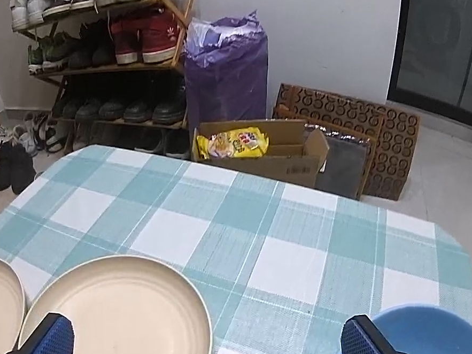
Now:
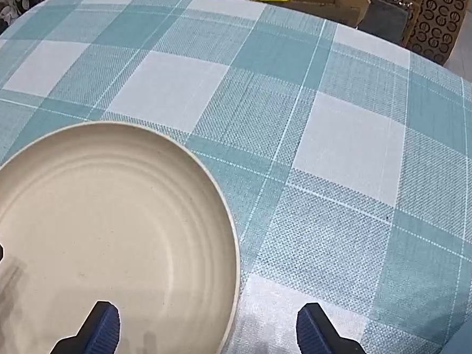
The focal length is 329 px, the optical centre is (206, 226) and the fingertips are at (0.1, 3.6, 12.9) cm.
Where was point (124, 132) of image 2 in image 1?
[142, 263]
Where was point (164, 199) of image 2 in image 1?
[167, 304]
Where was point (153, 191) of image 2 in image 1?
[160, 299]
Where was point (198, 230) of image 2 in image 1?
[188, 322]
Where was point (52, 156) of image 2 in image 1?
[93, 275]
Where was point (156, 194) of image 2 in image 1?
[162, 301]
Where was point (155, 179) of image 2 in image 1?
[161, 292]
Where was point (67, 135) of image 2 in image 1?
[104, 262]
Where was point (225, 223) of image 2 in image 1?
[205, 317]
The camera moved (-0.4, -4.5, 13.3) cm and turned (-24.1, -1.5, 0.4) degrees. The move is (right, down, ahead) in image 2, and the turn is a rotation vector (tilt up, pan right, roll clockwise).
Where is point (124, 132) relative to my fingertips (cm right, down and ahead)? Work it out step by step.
Same point in image 1: (142, 263)
Lens distortion: too large to triangulate
Depth ≈ 20.3 cm
Right of the camera ≈ -5.4 cm
Down from the camera ≈ -6.1 cm
From the fingertips = (right, down, depth) − fingertips = (-5.4, -6.1, 20.3) − (0.1, 3.6, 12.9) = (-5.5, -9.7, 7.4) cm
Between the fingers? no
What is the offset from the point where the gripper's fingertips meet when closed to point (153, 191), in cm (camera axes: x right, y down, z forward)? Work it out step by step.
Same point in image 1: (160, 299)
Lens distortion: too large to triangulate
Depth ≈ 20.2 cm
Right of the camera = (x − centre x) × depth ÷ focal length = (153 − 206) × 20.2 ÷ 329 = -3.3 cm
Down from the camera = (y − centre y) × depth ÷ focal length = (191 − 226) × 20.2 ÷ 329 = -2.1 cm
From the fingertips = (right, down, depth) − fingertips = (-3.3, -2.1, 20.2) − (0.1, 3.6, 12.9) = (-3.4, -5.7, 7.3) cm
Between the fingers? no
